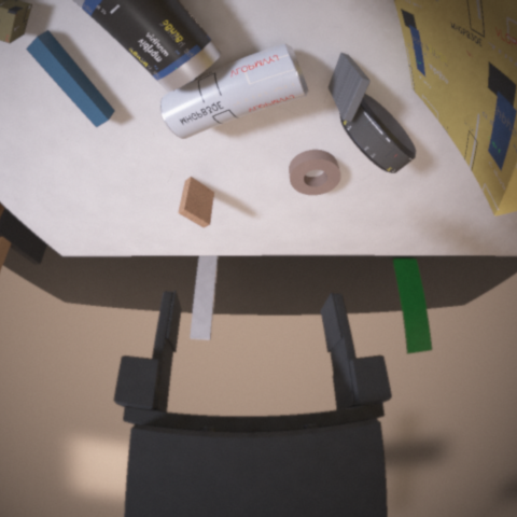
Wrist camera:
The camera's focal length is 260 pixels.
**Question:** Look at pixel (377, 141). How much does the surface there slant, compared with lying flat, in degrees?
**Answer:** 32

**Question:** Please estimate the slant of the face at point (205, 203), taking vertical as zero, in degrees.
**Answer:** 0

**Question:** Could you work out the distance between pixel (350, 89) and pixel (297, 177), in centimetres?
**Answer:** 15.3

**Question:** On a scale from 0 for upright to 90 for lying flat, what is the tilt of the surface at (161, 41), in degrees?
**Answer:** 76

